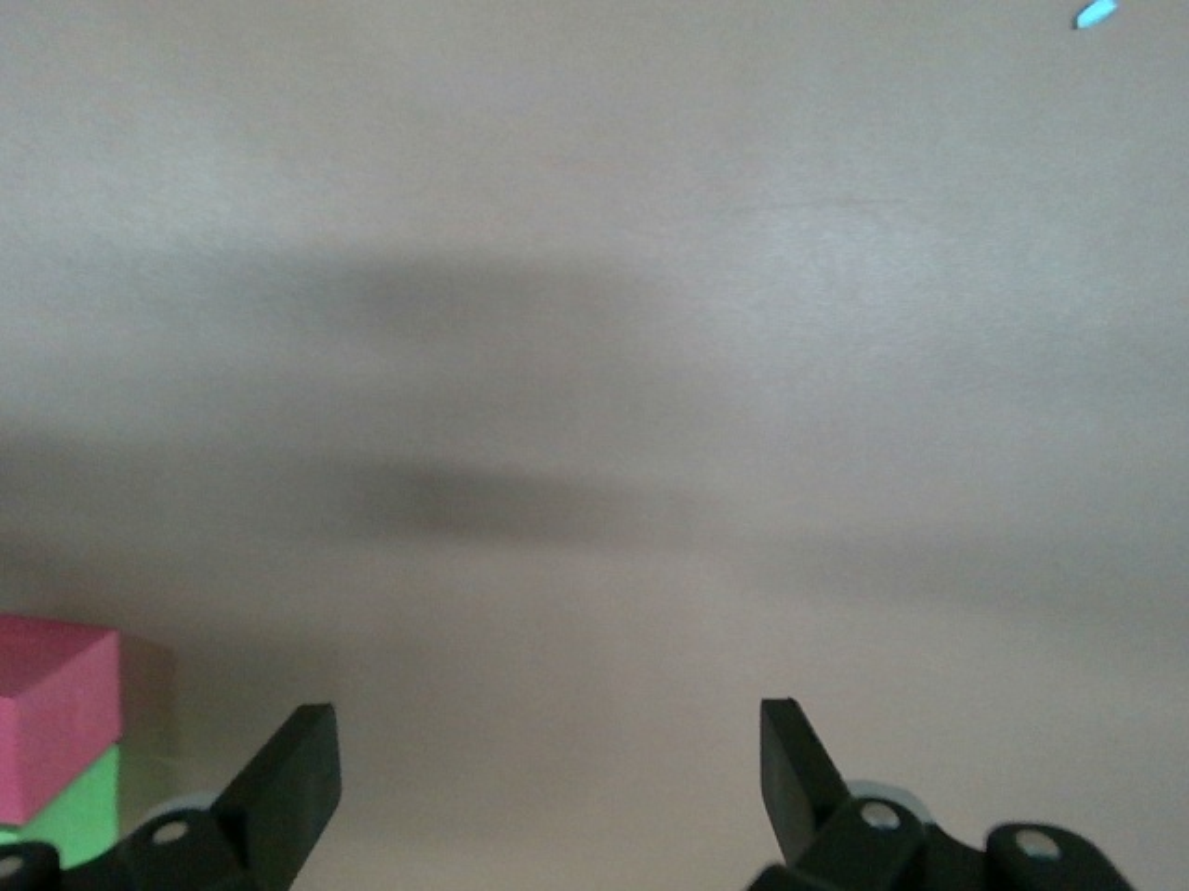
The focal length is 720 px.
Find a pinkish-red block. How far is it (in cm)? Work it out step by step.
Position in the image: (60, 667)
Edge pixels: (60, 622), (60, 791)
Size in pixels = 791 - 622 = 169 px
Physical size ~ 7.4 cm
Depth = focal length * physical size / size in pixels = 720 * 7.4 / 169 = 31.5 cm
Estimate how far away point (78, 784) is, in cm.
33.5
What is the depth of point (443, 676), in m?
0.34
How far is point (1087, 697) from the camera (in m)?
0.33
